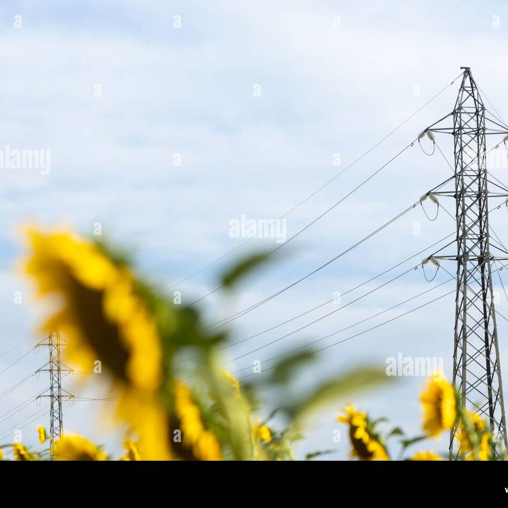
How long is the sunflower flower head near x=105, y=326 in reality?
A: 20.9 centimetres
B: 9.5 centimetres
A

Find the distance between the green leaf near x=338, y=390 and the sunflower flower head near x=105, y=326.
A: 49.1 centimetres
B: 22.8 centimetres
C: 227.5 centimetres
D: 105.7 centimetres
B

